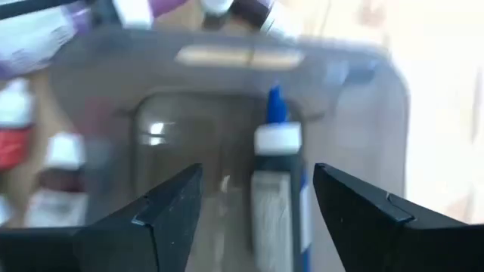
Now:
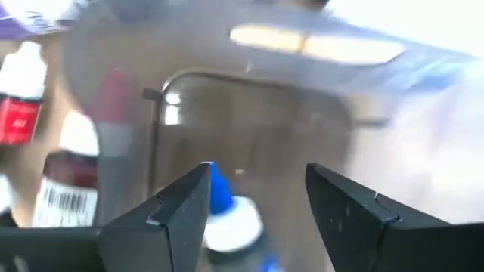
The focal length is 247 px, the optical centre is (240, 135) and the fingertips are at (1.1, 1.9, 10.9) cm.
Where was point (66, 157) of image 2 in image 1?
[54, 172]
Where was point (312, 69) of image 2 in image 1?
[262, 77]
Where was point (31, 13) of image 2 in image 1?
[17, 55]
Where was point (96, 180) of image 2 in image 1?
[82, 190]
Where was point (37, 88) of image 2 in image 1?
[26, 117]
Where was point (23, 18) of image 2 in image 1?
[11, 60]
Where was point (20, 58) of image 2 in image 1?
[9, 93]
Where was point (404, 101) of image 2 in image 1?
[341, 95]
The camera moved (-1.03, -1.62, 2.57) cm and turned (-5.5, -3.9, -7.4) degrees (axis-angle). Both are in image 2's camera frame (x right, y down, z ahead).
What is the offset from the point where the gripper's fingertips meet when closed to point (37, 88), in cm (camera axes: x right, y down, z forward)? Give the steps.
Same point in image 1: (26, 117)
Lens distortion: small
Without the rotation = (26, 117) rotated by (5.5, 3.9, 7.4) degrees = (56, 69)
Disparity in x = 56 - 37 = 19 px
Pixels from centre = 56 - 240 = -184 px
Depth = (focal length * move right - pixels from centre * move ahead) / disparity = (247 * (-1.03) - (-184) * 2.57) / 19 = (-254.41 - (-472.88)) / 19 = 218.47 / 19 = 11.5 cm
Right of the camera ~ -9.6 cm
Down from the camera ~ -2.3 cm
Offset = (right, down, depth) - fingertips = (-9.6, -2.3, 11.5) - (1.1, 1.9, 10.9) = (-10.7, -4.2, 0.6) cm
Would closing now pinch that exact spot? no
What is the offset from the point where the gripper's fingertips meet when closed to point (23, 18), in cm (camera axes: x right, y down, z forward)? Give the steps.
Same point in image 1: (11, 60)
Lens distortion: small
Without the rotation = (11, 60) rotated by (5.5, 3.9, 7.4) degrees = (45, 11)
Disparity in x = 45 - 23 = 22 px
Pixels from centre = 45 - 240 = -195 px
Depth = (focal length * move right - pixels from centre * move ahead) / disparity = (247 * (-1.03) - (-195) * 2.57) / 22 = (-254.41 - (-501.15)) / 22 = 246.74 / 22 = 11.2 cm
Right of the camera ~ -10.0 cm
Down from the camera ~ -5.4 cm
Offset = (right, down, depth) - fingertips = (-10.0, -5.4, 11.2) - (1.1, 1.9, 10.9) = (-11.1, -7.3, 0.3) cm
Would closing now pinch that exact spot? no
